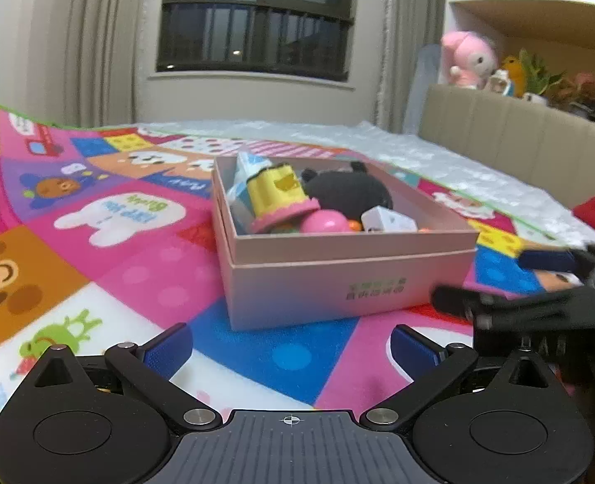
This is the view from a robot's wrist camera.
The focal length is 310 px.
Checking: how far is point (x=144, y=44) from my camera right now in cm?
~152.0 cm
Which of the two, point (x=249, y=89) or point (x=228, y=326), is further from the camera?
point (x=249, y=89)
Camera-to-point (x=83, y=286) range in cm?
~19.8 cm
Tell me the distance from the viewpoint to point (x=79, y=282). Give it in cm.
~20.1 cm
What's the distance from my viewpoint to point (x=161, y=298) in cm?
~20.3 cm
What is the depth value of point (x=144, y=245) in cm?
~26.2 cm
